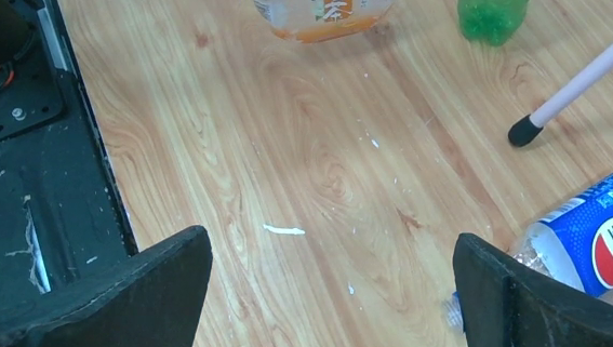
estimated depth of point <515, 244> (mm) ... 334
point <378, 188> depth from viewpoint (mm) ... 378
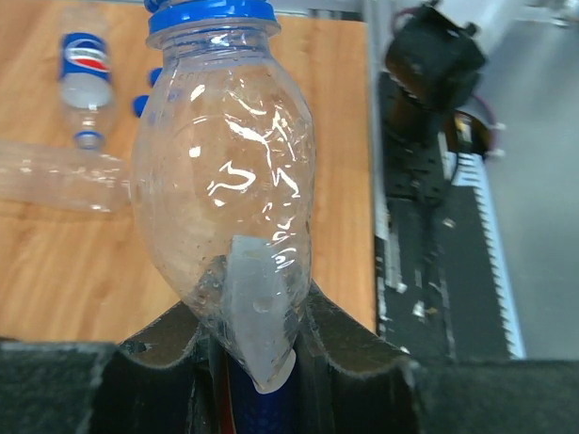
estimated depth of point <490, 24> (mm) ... 364
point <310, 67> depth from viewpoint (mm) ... 566
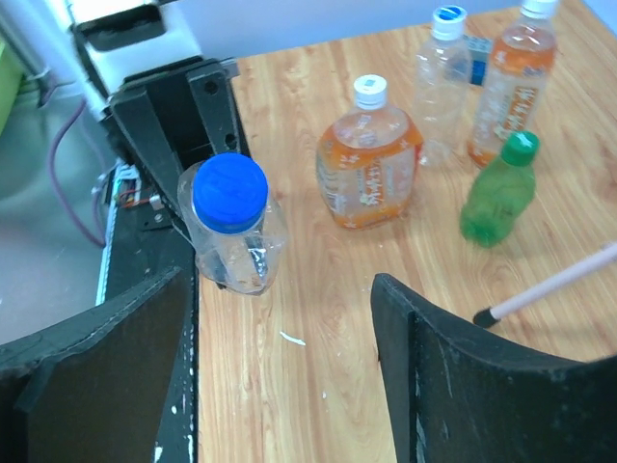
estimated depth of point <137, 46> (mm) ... 225
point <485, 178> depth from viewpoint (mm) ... 440
